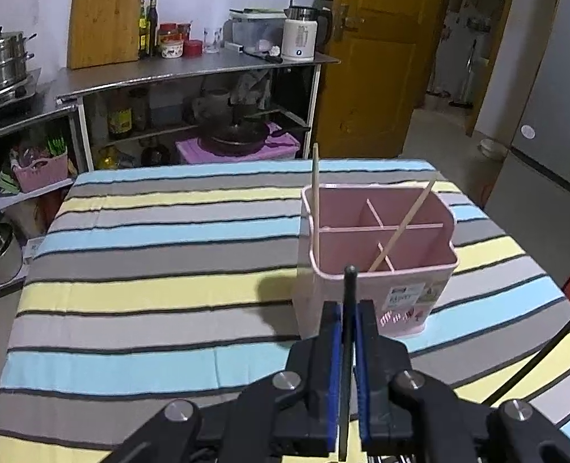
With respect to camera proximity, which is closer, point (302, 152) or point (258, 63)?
point (258, 63)

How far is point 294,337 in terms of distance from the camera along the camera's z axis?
0.36 meters

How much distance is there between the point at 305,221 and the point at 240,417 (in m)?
0.25

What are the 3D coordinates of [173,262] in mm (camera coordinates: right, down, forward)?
(-142, 39, 426)

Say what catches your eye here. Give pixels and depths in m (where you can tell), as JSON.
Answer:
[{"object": "black chopstick", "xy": [345, 376]}, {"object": "table", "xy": [152, 285], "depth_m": 0.395}, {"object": "pink divided utensil holder", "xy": [385, 285], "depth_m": 0.300}, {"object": "steel counter", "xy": [192, 70], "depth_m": 1.151}]

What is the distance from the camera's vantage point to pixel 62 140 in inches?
39.62

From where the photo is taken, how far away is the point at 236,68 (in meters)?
1.20

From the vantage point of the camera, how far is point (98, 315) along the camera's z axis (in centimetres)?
35.3

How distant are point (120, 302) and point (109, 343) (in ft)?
0.19

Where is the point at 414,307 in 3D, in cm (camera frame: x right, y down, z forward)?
(13.2, 7.9, 33.6)

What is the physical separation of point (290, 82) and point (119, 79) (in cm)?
91.0

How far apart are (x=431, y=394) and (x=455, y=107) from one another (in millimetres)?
4162

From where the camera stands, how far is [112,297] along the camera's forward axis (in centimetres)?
37.5

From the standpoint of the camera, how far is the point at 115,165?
4.770 feet

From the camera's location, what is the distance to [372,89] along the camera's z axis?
1.79 metres

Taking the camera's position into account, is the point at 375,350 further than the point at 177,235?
No

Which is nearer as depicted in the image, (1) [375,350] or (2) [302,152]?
(1) [375,350]

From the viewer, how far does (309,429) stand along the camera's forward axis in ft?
0.23
